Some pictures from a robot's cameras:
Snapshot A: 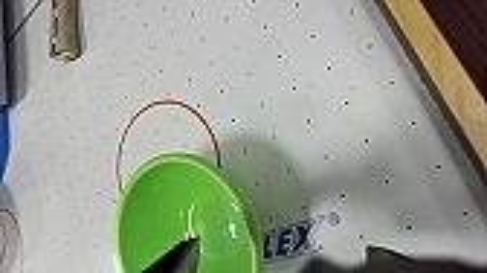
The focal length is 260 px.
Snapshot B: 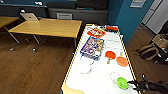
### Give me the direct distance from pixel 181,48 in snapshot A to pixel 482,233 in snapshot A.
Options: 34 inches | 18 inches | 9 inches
9 inches

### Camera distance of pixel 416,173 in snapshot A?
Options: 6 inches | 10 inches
6 inches

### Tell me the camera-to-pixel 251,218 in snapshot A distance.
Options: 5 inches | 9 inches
5 inches

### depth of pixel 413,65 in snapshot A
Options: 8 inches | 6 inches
6 inches

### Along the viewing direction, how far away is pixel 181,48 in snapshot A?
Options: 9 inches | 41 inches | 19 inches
9 inches

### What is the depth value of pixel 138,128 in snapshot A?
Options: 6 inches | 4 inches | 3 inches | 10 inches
10 inches

